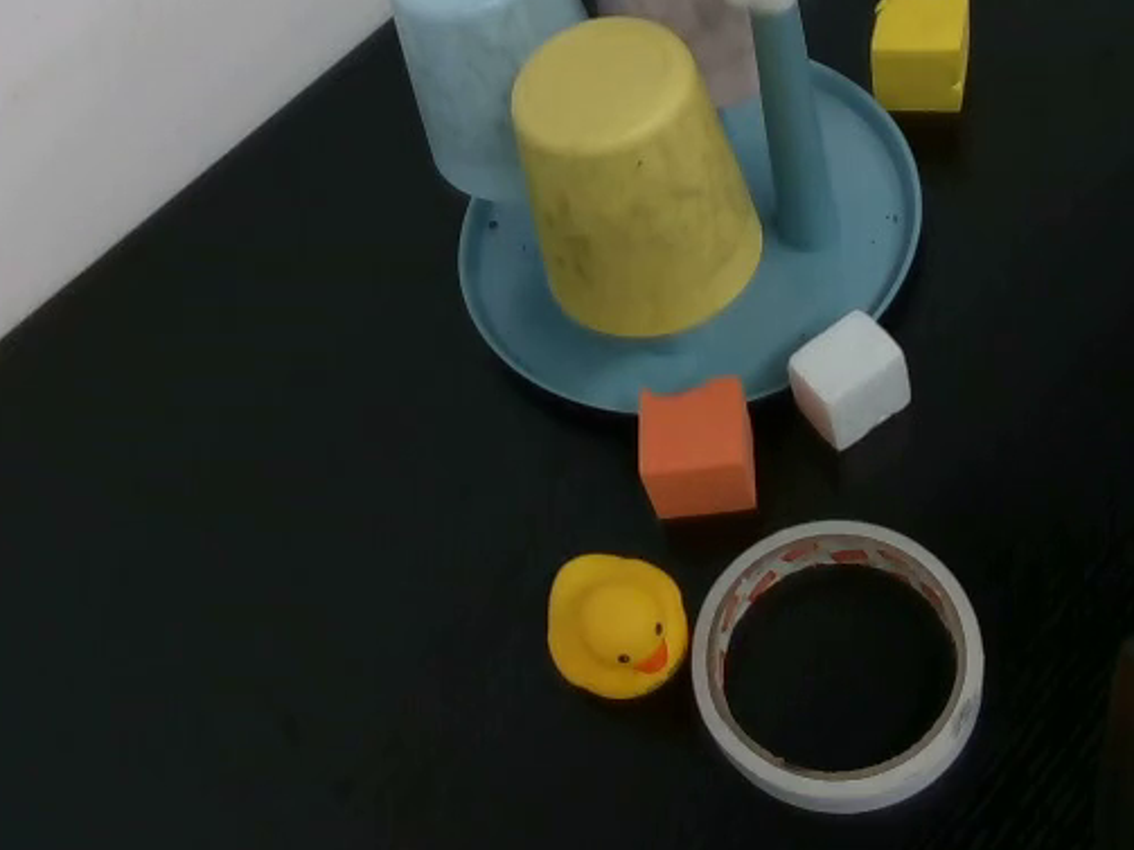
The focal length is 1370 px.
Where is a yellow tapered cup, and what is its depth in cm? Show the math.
Position in the image: (650, 233)
Edges: (574, 28), (682, 330)
Span in the image = √((682 − 574)² + (330 − 28)²) = 321 px
Physical span ≈ 11.0 cm
Distance = focal length × physical span ÷ span in the image = 1370 × 11.0 ÷ 321 = 46.9 cm
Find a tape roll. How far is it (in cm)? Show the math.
Position in the image: (801, 549)
Edges: (838, 521), (838, 812)
Span in the image = 812 − 521 = 291 px
Physical span ≈ 10.0 cm
Distance = focal length × physical span ÷ span in the image = 1370 × 10.0 ÷ 291 = 47.1 cm
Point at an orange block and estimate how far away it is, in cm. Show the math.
Position in the image: (695, 436)
Edges: (690, 390), (702, 516)
Span in the image = √((702 − 690)² + (516 − 390)²) = 127 px
Physical span ≈ 4.6 cm
Distance = focal length × physical span ÷ span in the image = 1370 × 4.6 ÷ 127 = 49.6 cm
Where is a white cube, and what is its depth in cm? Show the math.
Position in the image: (851, 370)
Edges: (803, 413), (898, 345)
Span in the image = √((898 − 803)² + (413 − 345)²) = 117 px
Physical span ≈ 4.3 cm
Distance = focal length × physical span ÷ span in the image = 1370 × 4.3 ÷ 117 = 50.4 cm
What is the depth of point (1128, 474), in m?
0.485
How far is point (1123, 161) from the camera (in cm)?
57.2
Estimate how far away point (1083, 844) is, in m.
0.414
